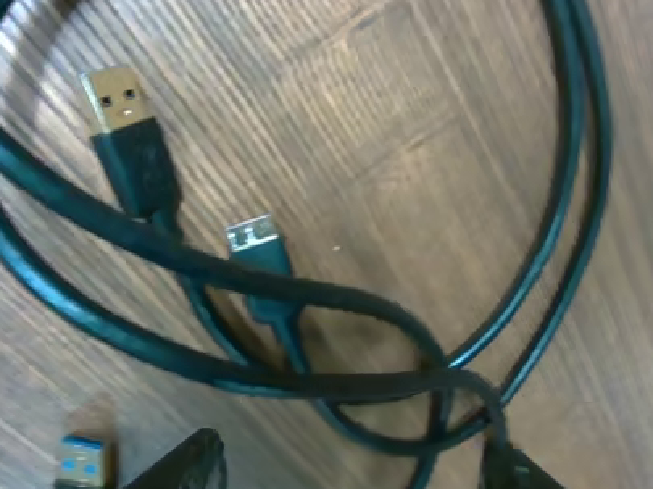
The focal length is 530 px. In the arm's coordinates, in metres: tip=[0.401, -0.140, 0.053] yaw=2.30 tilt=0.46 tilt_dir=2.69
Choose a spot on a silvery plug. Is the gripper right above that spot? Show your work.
Silvery plug: pixel (257, 244)
Where the gripper would land: (266, 337)
Gap right in the image ≈ -0.003 m
Gap up in the image ≈ 0.028 m
Image right, in the arm's axes = (cos(yaw), sin(yaw)) = (cos(2.30), sin(2.30)) = (-0.666, 0.746)
Image up, in the arm's axes = (-sin(yaw), cos(yaw)) = (-0.746, -0.666)
Move = gap right * image right + gap up * image up = -0.003 * (-0.666, 0.746) + 0.028 * (-0.746, -0.666) = (-0.019, -0.021) m
Goal = tip + move = (0.401, -0.140) + (-0.019, -0.021) = (0.382, -0.161) m
Distance to move = sqrt((-0.019)^2 + (-0.021)^2) = 0.028 m
Lined up (within 0.02 m)? 0.028 >= 0.02, so no
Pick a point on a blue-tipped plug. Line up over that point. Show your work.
Blue-tipped plug: pixel (81, 472)
Where the gripper would land: (266, 337)
Gap right in the image ≈ -0.052 m
Gap up in the image ≈ -0.031 m
Image right, in the arm's axes = (cos(yaw), sin(yaw)) = (cos(2.30), sin(2.30)) = (-0.666, 0.746)
Image up, in the arm's axes = (-sin(yaw), cos(yaw)) = (-0.746, -0.666)
Move = gap right * image right + gap up * image up = -0.052 * (-0.666, 0.746) + (-0.031) * (-0.746, -0.666) = (0.058, -0.018) m
Goal = tip + move = (0.401, -0.140) + (0.058, -0.018) = (0.459, -0.158) m
Distance to move = sqrt(0.058^2 + (-0.018)^2) = 0.061 m
Lined up before moving (within 0.02 m)? 0.061 >= 0.02, so no
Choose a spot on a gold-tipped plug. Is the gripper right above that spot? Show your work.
Gold-tipped plug: pixel (120, 117)
Where the gripper would land: (266, 337)
Gap right in the image ≈ -0.032 m
Gap up in the image ≈ 0.060 m
Image right, in the arm's axes = (cos(yaw), sin(yaw)) = (cos(2.30), sin(2.30)) = (-0.666, 0.746)
Image up, in the arm's axes = (-sin(yaw), cos(yaw)) = (-0.746, -0.666)
Move = gap right * image right + gap up * image up = -0.032 * (-0.666, 0.746) + 0.060 * (-0.746, -0.666) = (-0.023, -0.064) m
Goal = tip + move = (0.401, -0.140) + (-0.023, -0.064) = (0.378, -0.204) m
Distance to move = sqrt((-0.023)^2 + (-0.064)^2) = 0.068 m
Lined up (within 0.02 m)? 0.068 >= 0.02, so no
